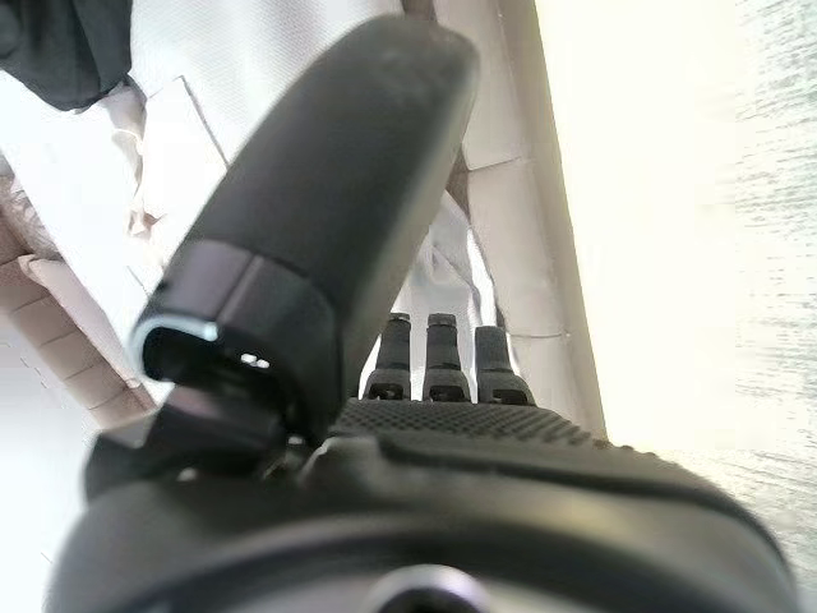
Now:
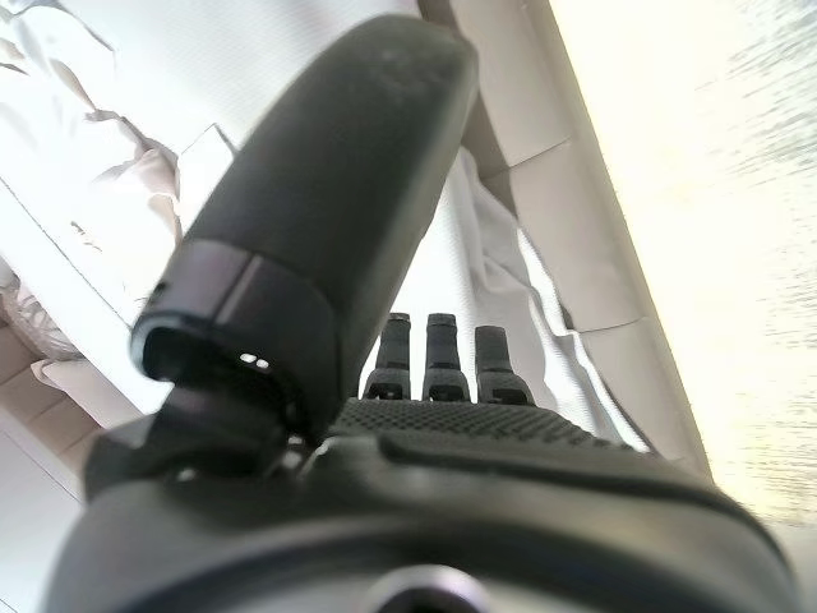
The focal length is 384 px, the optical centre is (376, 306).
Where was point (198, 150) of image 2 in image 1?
[164, 98]
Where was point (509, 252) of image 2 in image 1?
[458, 249]
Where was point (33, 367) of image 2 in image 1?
[21, 260]
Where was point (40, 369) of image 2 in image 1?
[27, 263]
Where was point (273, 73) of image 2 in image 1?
[243, 35]
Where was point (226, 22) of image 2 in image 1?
out of view
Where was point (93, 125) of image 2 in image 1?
hidden
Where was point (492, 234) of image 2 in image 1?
[439, 230]
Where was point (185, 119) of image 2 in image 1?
[157, 63]
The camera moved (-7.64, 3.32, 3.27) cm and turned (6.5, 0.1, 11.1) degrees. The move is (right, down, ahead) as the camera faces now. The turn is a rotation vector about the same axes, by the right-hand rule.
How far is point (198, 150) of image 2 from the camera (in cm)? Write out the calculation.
In image 1: (164, 98)
Lens distortion: small
Corrected for the turn = (164, 98) rotated by (-6.5, -0.1, -11.1) degrees = (143, 193)
Disparity in x = 143 - 198 = -55 px
Pixels from centre = 143 - 376 = -233 px
Depth = (focal length * move right - pixels from centre * move ahead) / disparity = (384 * (-7.64) - (-233) * 3.27) / (-55) = (-2933.76 - (-761.91)) / (-55) = -2171.85 / (-55) = 39.5 cm
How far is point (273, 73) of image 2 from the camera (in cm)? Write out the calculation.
In image 1: (243, 35)
Lens distortion: small
Corrected for the turn = (243, 35) rotated by (-6.5, -0.1, -11.1) degrees = (208, 123)
Disparity in x = 208 - 273 = -65 px
Pixels from centre = 208 - 376 = -168 px
Depth = (focal length * move right - pixels from centre * move ahead) / disparity = (384 * (-7.64) - (-168) * 3.27) / (-65) = (-2933.76 - (-549.36)) / (-65) = -2384.4 / (-65) = 36.7 cm
